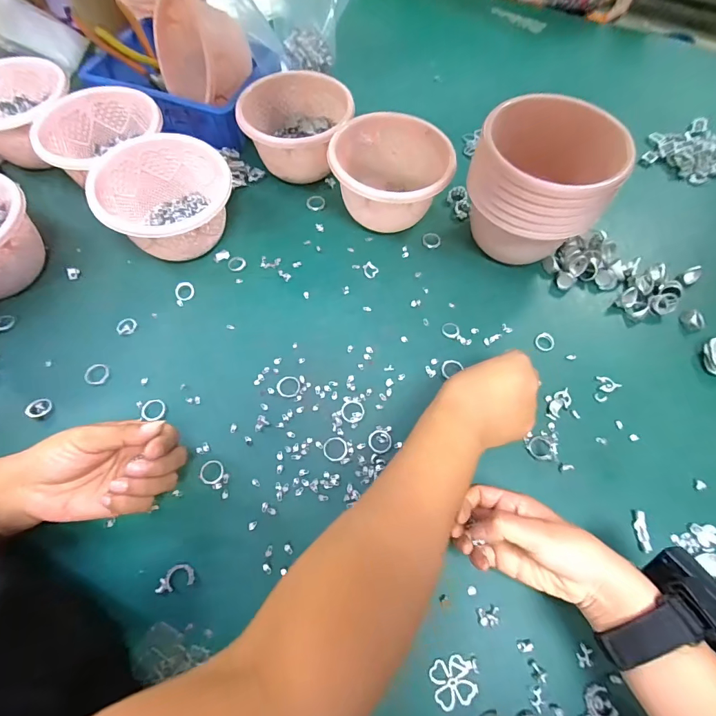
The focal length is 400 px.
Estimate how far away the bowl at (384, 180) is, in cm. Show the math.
Edges: (328, 165), (457, 165)
Real size: about 16.5 cm
Size in the image = 457 - 328 = 129 px
Distance from the camera = focal length * real size / size in the image = 400 * 16.5 / 129 = 51.2 cm
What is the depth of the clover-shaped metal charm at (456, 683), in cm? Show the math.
Edges: (452, 654), (452, 711)
Real size: about 4.5 cm
Size in the image = 711 - 654 = 57 px
Distance from the camera = focal length * real size / size in the image = 400 * 4.5 / 57 = 31.6 cm
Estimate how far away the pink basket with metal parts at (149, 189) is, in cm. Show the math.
Edges: (85, 191), (232, 191)
Real size: about 18.0 cm
Size in the image = 232 - 85 = 147 px
Distance from the camera = focal length * real size / size in the image = 400 * 18.0 / 147 = 49.0 cm
